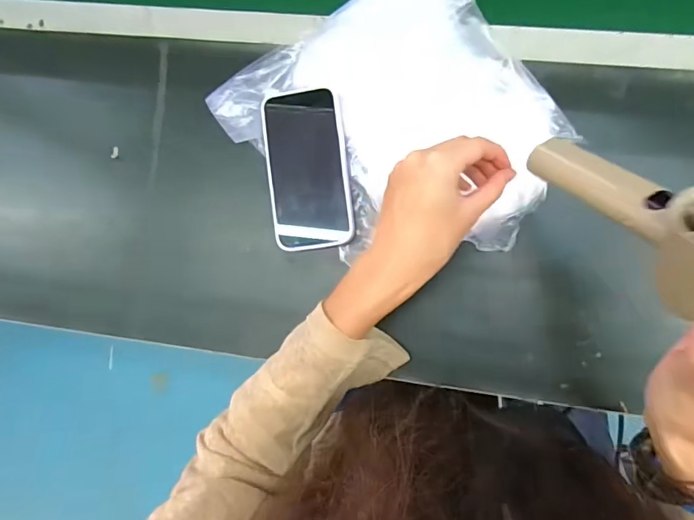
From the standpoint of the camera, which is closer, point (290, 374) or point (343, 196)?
point (290, 374)

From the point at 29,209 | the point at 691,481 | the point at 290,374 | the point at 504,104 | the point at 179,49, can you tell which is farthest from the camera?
the point at 29,209

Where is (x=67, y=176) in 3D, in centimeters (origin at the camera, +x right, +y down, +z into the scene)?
(-32.6, -9.9, 57.6)

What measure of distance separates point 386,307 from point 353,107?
20.6 centimetres

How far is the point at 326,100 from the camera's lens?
43.6 cm

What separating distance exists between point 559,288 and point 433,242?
247 millimetres

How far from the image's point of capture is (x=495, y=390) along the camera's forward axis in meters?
0.426

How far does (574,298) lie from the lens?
48.7 cm

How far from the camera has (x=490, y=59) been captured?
16.29 inches

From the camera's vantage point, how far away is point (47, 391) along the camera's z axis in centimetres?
162.7

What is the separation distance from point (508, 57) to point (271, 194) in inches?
9.95

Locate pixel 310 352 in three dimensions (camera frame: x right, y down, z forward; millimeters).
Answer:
(-25, 68, 349)

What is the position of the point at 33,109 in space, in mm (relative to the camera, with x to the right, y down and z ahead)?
(-356, -173, 559)

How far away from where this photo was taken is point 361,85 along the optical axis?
1.415ft

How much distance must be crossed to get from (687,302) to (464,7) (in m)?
0.309

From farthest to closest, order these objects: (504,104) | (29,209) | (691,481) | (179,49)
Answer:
(29,209) → (179,49) → (504,104) → (691,481)

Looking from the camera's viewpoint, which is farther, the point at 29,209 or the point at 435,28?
the point at 29,209

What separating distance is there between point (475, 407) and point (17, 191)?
0.557m

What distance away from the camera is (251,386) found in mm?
377

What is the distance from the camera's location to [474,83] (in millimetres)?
418

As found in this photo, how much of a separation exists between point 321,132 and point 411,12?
134 millimetres

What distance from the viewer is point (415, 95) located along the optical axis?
42.7cm

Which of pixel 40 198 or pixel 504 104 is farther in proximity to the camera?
pixel 40 198
